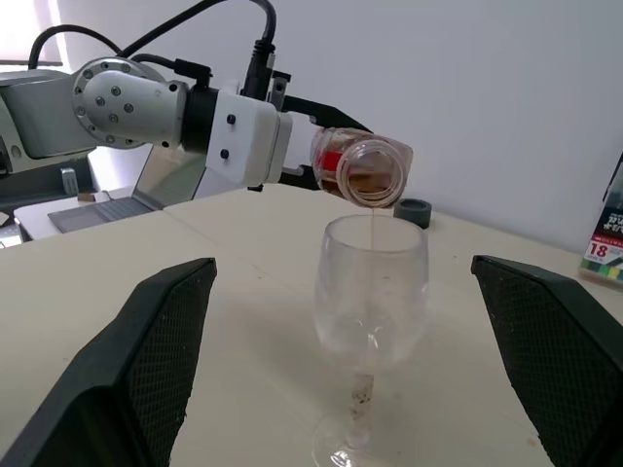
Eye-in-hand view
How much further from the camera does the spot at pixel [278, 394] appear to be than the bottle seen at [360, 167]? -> 10.1 cm
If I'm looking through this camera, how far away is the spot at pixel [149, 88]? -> 23.5 cm
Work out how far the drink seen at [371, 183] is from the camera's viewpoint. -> 22.6 cm
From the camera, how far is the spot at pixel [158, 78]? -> 24.3 cm
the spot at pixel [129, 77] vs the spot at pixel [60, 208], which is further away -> the spot at pixel [60, 208]
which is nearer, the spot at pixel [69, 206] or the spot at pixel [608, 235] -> the spot at pixel [608, 235]
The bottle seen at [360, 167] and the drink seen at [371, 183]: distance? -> 1.1 cm
